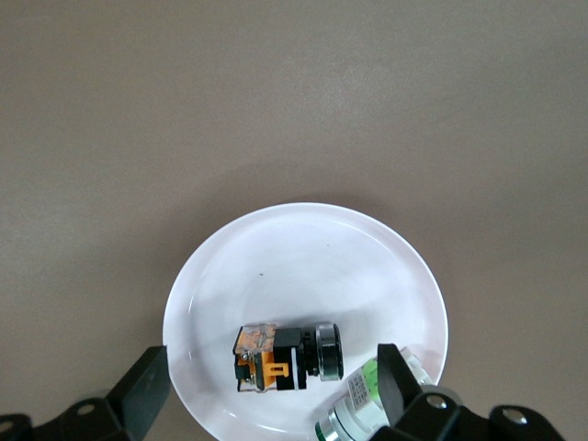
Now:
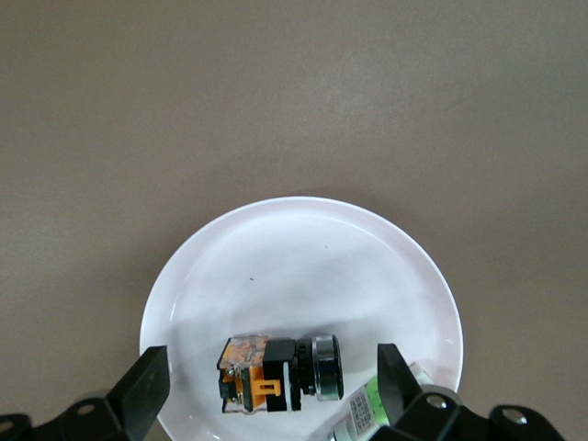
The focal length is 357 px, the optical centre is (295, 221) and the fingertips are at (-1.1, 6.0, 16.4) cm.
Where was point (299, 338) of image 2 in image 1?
[304, 326]
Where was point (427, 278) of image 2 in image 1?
[418, 275]
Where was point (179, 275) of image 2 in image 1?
[196, 272]
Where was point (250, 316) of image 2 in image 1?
[260, 306]
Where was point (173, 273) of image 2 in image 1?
[191, 271]
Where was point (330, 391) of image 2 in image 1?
[331, 373]
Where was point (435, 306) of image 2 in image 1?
[425, 299]
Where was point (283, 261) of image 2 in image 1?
[289, 258]
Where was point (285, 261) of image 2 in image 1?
[291, 258]
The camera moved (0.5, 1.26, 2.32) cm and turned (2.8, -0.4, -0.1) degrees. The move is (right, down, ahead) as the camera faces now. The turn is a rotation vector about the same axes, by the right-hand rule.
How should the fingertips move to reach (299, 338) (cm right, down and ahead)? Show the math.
In image 1: (304, 326)
Lens distortion: small
Without the rotation = (304, 326) rotated by (-2.8, 0.4, 0.1) degrees = (306, 345)
Disparity in x = 306 − 299 = 7 px, too small to triangulate
Estimated depth ≈ 21.9 cm
Right of the camera = (x − centre x) × depth ÷ focal length = (299 − 295) × 21.9 ÷ 357 = 0.2 cm
Down from the camera = (y − centre y) × depth ÷ focal length = (338 − 221) × 21.9 ÷ 357 = 7.2 cm
From the fingertips = (right, down, depth) − fingertips = (0.2, 7.2, 21.9) − (-1.1, 6.0, 16.4) = (1.3, 1.2, 5.5) cm
Between the fingers? no
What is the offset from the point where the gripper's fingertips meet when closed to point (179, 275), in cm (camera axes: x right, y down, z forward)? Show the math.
In image 1: (196, 272)
Lens distortion: small
Without the rotation = (196, 272) rotated by (-2.8, 0.4, 0.1) degrees = (198, 290)
Disparity in x = 198 − 179 = 19 px
Pixels from centre = 198 − 295 = -97 px
Depth = (focal length × move right − pixels from centre × move ahead) ÷ disparity = (357 × 0.5 − (-97) × 2.32) ÷ 19 = (178.5 − (-225.04)) ÷ 19 = 403.54 ÷ 19 = 21.2 cm
Right of the camera = (x − centre x) × depth ÷ focal length = (179 − 295) × 21.2 ÷ 357 = -6.9 cm
Down from the camera = (y − centre y) × depth ÷ focal length = (275 − 221) × 21.2 ÷ 357 = 3.2 cm
From the fingertips = (right, down, depth) − fingertips = (-6.9, 3.2, 21.2) − (-1.1, 6.0, 16.4) = (-5.8, -2.8, 4.8) cm
Between the fingers? no
